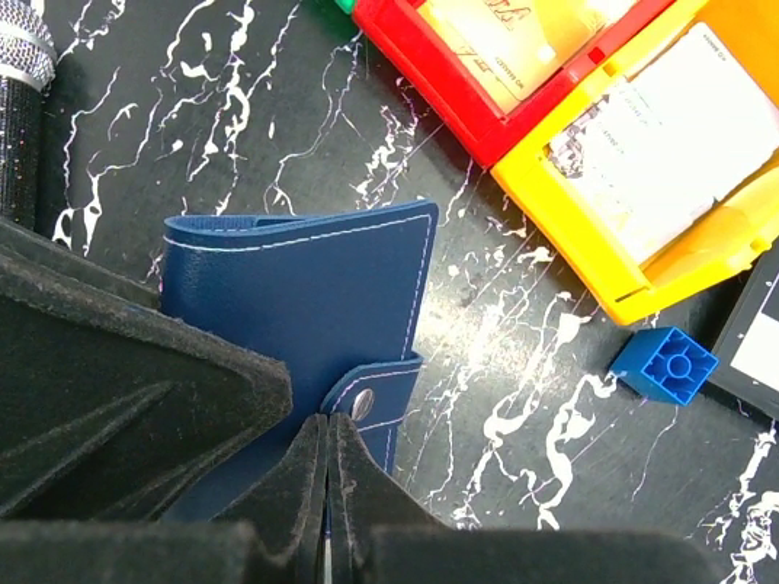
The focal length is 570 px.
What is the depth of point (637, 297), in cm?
31.3
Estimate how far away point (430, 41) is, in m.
0.308
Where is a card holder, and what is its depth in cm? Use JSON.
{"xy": [320, 294], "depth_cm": 13.0}
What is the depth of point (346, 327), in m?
0.140
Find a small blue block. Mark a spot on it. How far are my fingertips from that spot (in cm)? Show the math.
Where the fingertips would meet: pixel (329, 430), depth: about 14.9 cm
Small blue block: pixel (662, 363), depth: about 31.8 cm
Ahead = object depth - fingertip depth = 31.8 - 14.9 = 16.9 cm
Right of the fingertips: about 18.5 cm
Down from the fingertips: about -1.4 cm
Total distance = sqrt(ahead^2 + right^2 + down^2) = sqrt(16.9^2 + 18.5^2 + (-1.4)^2) = 25.1 cm
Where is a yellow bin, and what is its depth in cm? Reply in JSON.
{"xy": [743, 225], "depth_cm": 29.3}
